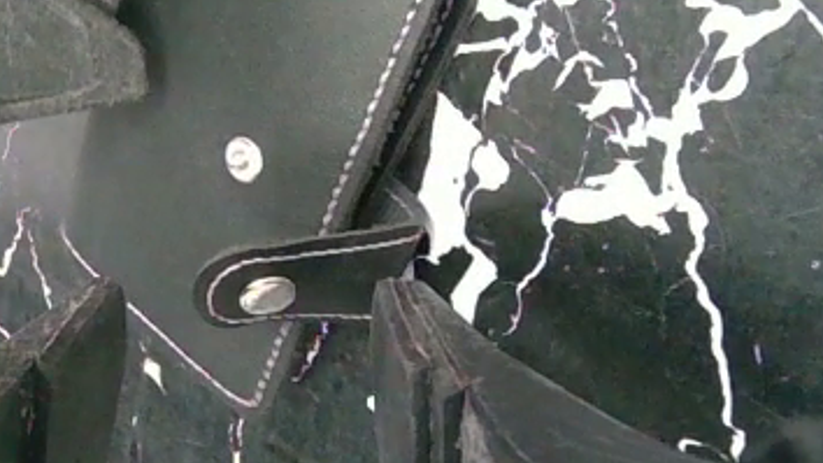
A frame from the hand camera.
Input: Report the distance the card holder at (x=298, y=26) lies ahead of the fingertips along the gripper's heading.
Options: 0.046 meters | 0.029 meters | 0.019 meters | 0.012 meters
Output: 0.046 meters
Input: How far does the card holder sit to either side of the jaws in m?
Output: 0.009 meters to the right
